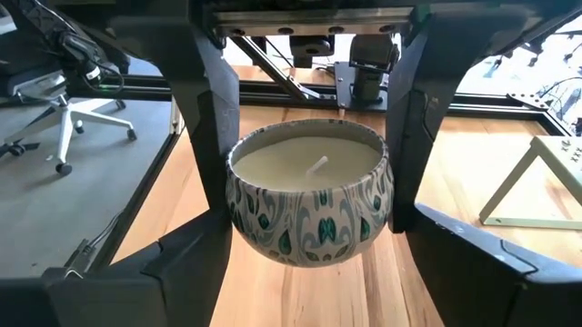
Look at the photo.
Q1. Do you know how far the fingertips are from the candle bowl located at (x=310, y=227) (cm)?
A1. 2.3 centimeters.

